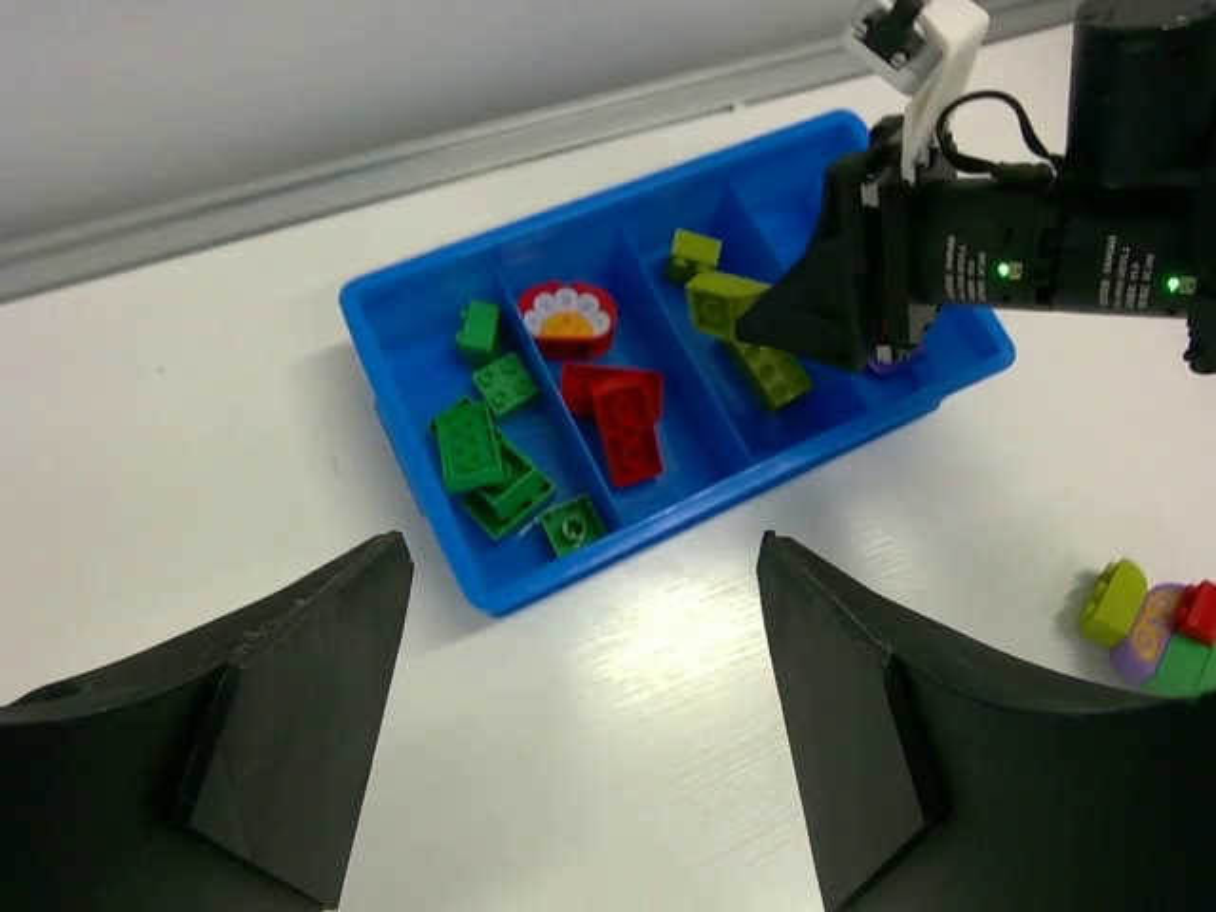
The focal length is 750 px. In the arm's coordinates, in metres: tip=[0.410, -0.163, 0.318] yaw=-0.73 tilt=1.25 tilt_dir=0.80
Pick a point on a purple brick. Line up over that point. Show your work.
Purple brick: at (1137, 656)
Where the gripper would land: (552, 681)
Offset right in the picture ≈ 0.342 m
Offset up in the picture ≈ 0.008 m
Picture right, in the arm's axes = (cos(yaw), sin(yaw)) = (cos(-0.73), sin(-0.73)) = (0.745, -0.667)
Picture up, in the arm's axes = (-sin(yaw), cos(yaw)) = (0.667, 0.745)
Move = offset right × picture right + offset up × picture up = 0.342 × (0.745, -0.667) + 0.008 × (0.667, 0.745) = (0.260, -0.222) m
Target = tip + move = (0.410, -0.163) + (0.260, -0.222) = (0.670, -0.385) m
Length of the move = √(0.260² + (-0.222)²) = 0.342 m
Lined up already (within 0.02 m)? 0.342 ≥ 0.02, so no
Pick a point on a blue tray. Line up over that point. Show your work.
Blue tray: at (749, 194)
Where the gripper would land: (552, 681)
Offset right in the picture ≈ 0.126 m
Offset up in the picture ≈ 0.313 m
Picture right, in the arm's axes = (cos(yaw), sin(yaw)) = (cos(-0.73), sin(-0.73)) = (0.745, -0.667)
Picture up, in the arm's axes = (-sin(yaw), cos(yaw)) = (0.667, 0.745)
Move = offset right × picture right + offset up × picture up = 0.126 × (0.745, -0.667) + 0.313 × (0.667, 0.745) = (0.303, 0.149) m
Target = tip + move = (0.410, -0.163) + (0.303, 0.149) = (0.713, -0.014) m
Length of the move = √(0.303² + 0.149²) = 0.338 m
Lined up already (within 0.02 m)? 0.338 ≥ 0.02, so no
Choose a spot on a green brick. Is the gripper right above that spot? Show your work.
Green brick: at (694, 251)
Where the gripper would land: (552, 681)
Offset right in the picture ≈ 0.087 m
Offset up in the picture ≈ 0.267 m
Picture right, in the arm's axes = (cos(yaw), sin(yaw)) = (cos(-0.73), sin(-0.73)) = (0.745, -0.667)
Picture up, in the arm's axes = (-sin(yaw), cos(yaw)) = (0.667, 0.745)
Move = offset right × picture right + offset up × picture up = 0.087 × (0.745, -0.667) + 0.267 × (0.667, 0.745) = (0.243, 0.141) m
Target = tip + move = (0.410, -0.163) + (0.243, 0.141) = (0.653, -0.022) m
Length of the move = √(0.243² + 0.141²) = 0.281 m
Lined up (within 0.02 m)? 0.281 ≥ 0.02, so no
